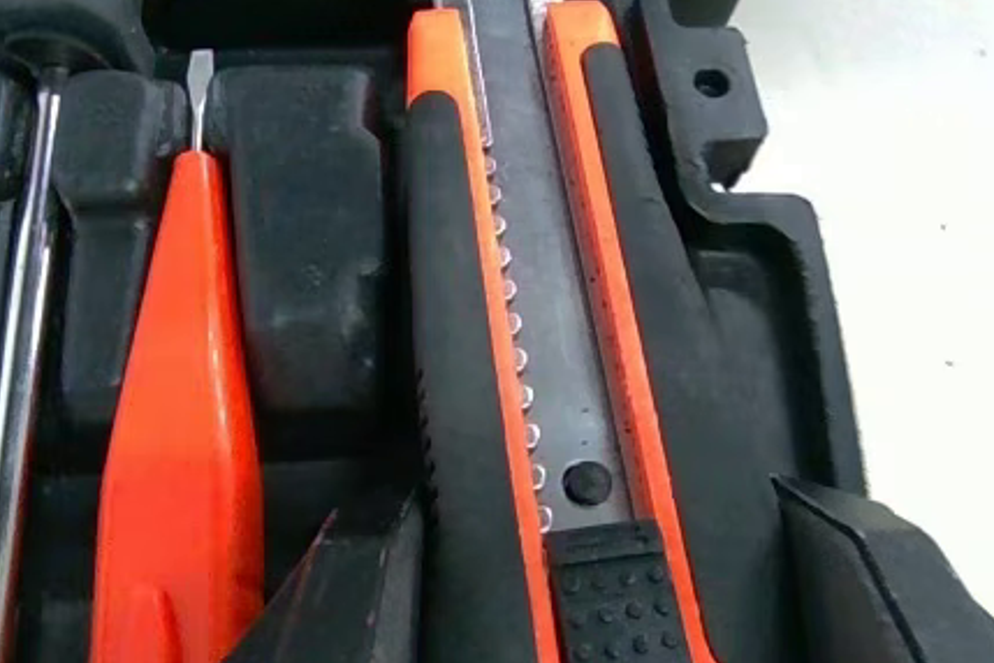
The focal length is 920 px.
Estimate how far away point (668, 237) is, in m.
0.11
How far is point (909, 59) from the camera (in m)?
0.16
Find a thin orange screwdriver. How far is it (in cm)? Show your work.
Pixel: (181, 483)
Edges: (100, 507), (259, 517)
Size in pixels = sqrt((259 - 100)^2 + (517 - 507)^2) = 159 px
Real size ≈ 1.5 cm
Depth = focal length * real size / size in pixels = 920 * 1.5 / 159 = 8.7 cm
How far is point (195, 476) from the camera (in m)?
0.09
